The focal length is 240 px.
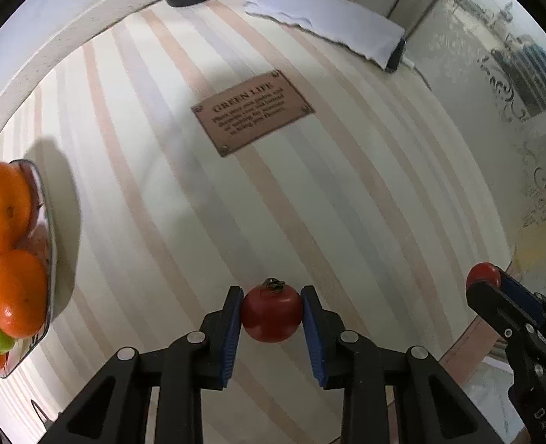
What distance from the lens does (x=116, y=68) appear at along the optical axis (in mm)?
148

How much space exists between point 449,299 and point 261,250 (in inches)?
6.36

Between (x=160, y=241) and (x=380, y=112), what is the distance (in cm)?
18.8

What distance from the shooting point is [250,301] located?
110mm

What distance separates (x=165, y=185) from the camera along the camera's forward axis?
0.462 ft

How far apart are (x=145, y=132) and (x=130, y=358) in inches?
5.71

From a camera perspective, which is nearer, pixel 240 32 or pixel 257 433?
pixel 257 433

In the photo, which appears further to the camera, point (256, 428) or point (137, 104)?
point (137, 104)

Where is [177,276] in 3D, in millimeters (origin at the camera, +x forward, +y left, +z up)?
(135, 59, -34)

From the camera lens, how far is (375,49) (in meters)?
0.155

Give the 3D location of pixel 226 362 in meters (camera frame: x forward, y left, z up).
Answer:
(0.073, 0.017, -0.050)

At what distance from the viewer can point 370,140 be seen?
0.514ft

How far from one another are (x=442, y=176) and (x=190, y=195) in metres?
0.197

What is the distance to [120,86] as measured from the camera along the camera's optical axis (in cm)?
14.6

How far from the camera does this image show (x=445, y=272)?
151 millimetres

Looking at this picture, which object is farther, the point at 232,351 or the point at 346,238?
the point at 346,238

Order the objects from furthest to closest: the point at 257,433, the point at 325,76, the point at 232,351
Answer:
the point at 325,76, the point at 257,433, the point at 232,351

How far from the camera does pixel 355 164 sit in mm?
153

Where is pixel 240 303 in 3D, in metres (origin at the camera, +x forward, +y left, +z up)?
(0.110, 0.016, -0.040)

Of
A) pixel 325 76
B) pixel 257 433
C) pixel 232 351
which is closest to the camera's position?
pixel 232 351

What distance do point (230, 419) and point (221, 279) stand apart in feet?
0.357

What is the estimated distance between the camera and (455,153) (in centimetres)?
16.6

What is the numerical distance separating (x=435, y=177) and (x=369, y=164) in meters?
0.066
